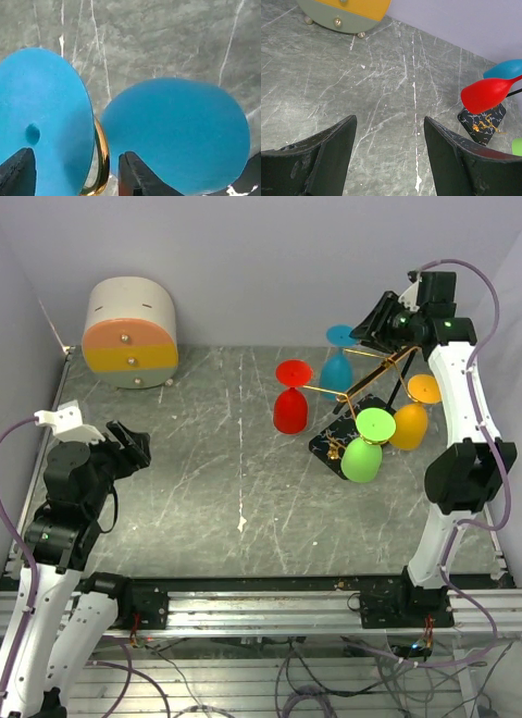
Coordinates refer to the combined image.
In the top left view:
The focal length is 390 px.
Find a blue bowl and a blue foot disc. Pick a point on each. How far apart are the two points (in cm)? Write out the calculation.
Blue bowl: pixel (178, 136), depth ≈ 21.2 cm
Blue foot disc: pixel (33, 133), depth ≈ 17.1 cm
Offset across the image ≈ 7.3 cm
Depth offset = 21.2 - 17.1 = 4.1 cm
Total distance = sqrt(offset across the image^2 + depth offset^2) = sqrt(7.3^2 + 4.1^2) = 8.4 cm
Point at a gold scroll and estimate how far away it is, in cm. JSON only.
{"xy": [102, 161], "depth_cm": 15.5}
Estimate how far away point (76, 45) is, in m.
0.51
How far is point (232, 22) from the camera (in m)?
0.39
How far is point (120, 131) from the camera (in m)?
0.21
